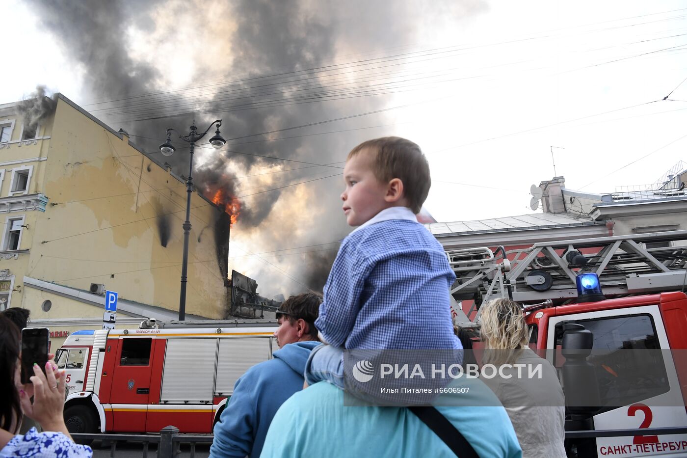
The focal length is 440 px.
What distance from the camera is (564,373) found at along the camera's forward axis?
13.3 ft

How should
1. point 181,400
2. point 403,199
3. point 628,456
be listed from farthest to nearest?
point 181,400 > point 628,456 > point 403,199

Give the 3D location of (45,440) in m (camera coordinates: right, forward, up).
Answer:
(-0.96, 1.40, -0.68)

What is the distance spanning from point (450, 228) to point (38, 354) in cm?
1866

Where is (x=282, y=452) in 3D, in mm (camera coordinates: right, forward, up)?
(-122, 871, -448)

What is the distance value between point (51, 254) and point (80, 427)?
1513 centimetres

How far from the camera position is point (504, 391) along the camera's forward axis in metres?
2.39

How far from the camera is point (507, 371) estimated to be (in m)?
2.44

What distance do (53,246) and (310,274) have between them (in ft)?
48.6

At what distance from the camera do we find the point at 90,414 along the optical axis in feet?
36.2

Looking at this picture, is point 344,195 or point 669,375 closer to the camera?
point 344,195

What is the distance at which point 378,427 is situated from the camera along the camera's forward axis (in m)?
0.86

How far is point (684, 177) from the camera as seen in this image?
27469 millimetres

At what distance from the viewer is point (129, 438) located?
3625 millimetres

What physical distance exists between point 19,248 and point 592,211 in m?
27.3

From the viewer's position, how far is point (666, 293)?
173 inches

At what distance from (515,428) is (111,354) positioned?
11.8m

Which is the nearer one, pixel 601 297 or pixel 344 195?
pixel 344 195

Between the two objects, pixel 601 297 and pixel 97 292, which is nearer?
pixel 601 297

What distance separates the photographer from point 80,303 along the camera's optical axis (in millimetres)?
21547

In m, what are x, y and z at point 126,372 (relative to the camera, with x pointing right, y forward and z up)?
(-5.64, 11.34, -3.73)

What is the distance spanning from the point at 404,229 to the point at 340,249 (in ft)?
0.48

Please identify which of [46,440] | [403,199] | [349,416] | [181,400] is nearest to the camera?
[349,416]
